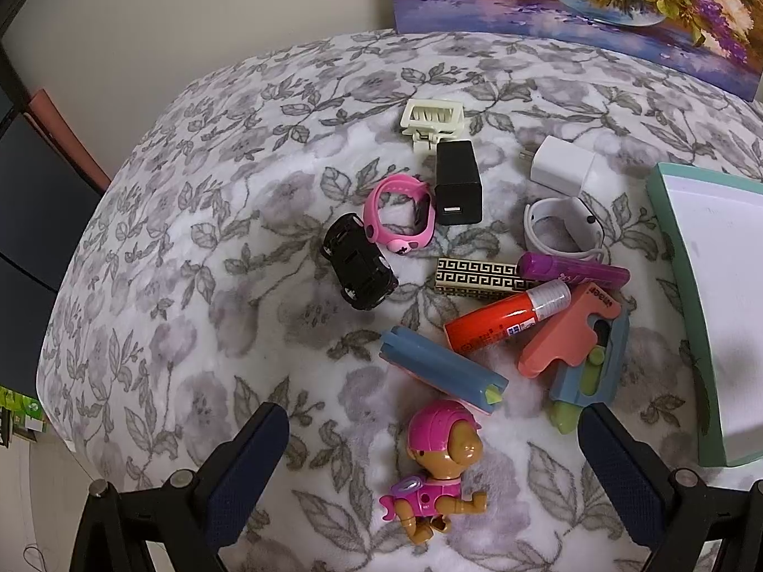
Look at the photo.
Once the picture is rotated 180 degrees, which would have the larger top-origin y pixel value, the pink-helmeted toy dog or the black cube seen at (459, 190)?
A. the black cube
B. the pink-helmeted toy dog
A
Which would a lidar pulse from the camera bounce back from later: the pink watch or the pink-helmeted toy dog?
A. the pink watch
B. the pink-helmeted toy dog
A
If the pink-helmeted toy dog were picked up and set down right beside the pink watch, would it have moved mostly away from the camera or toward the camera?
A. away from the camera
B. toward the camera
A
